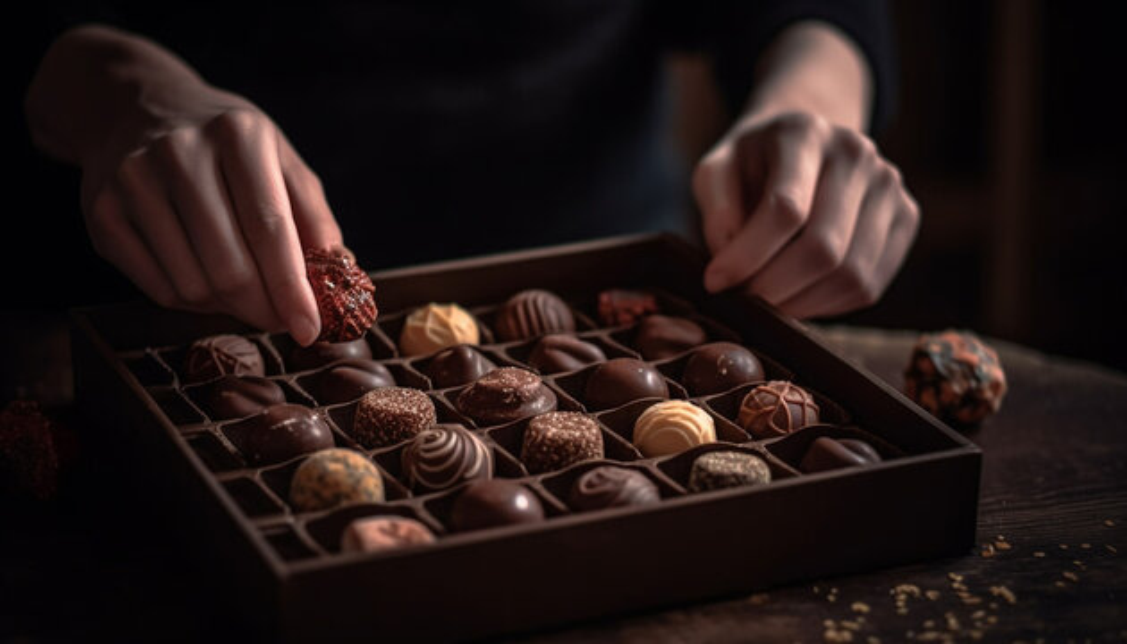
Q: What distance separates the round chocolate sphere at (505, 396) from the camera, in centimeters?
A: 69.8
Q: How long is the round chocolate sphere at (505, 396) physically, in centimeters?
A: 3.1
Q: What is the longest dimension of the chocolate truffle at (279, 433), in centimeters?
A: 3.0
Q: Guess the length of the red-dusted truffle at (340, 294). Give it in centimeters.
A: 3.0
